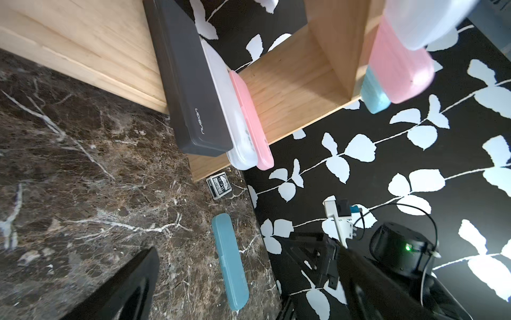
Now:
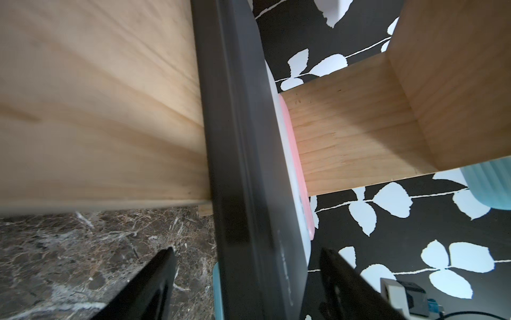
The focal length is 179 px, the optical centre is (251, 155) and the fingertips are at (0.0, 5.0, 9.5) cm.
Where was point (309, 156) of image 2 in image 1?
[266, 113]
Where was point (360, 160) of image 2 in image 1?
[300, 107]
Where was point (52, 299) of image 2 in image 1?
[97, 216]
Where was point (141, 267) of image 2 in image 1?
[152, 209]
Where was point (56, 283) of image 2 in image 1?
[98, 208]
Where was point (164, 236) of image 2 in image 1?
[166, 191]
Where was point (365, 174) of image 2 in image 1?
[304, 116]
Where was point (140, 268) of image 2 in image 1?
[151, 209]
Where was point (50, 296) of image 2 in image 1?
[96, 214]
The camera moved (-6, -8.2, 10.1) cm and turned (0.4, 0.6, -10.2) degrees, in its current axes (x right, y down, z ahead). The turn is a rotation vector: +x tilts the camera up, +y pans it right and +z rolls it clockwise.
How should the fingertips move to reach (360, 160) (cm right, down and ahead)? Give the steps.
Same point in image 1: (300, 107)
Lens distortion: small
Corrected for the turn = (300, 107) rotated by (-0.4, -0.6, 10.2) degrees = (305, 118)
Parallax in x = 305 - 360 = -55 px
Pixels from centre = 305 - 251 = 54 px
Depth = (focal length · move right - pixels from centre · move ahead) / parallax = (179 · (-6) - 54 · 10.1) / (-55) = (-1074 - 545.4) / (-55) = -1619.4 / (-55) = 29.4 cm
Right of the camera = (x - centre x) · depth / focal length = (360 - 251) · 29.4 / 179 = 17.9 cm
Down from the camera = (y - centre y) · depth / focal length = (160 - 155) · 29.4 / 179 = 0.8 cm
Offset = (right, down, depth) - fingertips = (17.9, 0.8, 29.4) - (0.0, 5.0, 9.5) = (17.9, -4.2, 19.9) cm
Would the fingertips close on that exact spot? no
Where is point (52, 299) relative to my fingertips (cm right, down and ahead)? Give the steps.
Same point in image 1: (97, 216)
Lens distortion: small
Corrected for the turn = (97, 216) rotated by (-0.4, -0.6, 10.2) degrees = (85, 189)
Parallax in y = 189 - 299 = -110 px
Pixels from centre = 189 - 155 = 34 px
Depth = (focal length · move down - pixels from centre · move ahead) / parallax = (179 · (-8.2) - 34 · 10.1) / (-110) = (-1467.8 - 343.4) / (-110) = -1811.2 / (-110) = 16.5 cm
Right of the camera ≈ -18.4 cm
Down from the camera ≈ 12.5 cm
Offset = (right, down, depth) - fingertips = (-18.4, 12.5, 16.5) - (0.0, 5.0, 9.5) = (-18.4, 7.5, 7.0) cm
Would the fingertips close on that exact spot? no
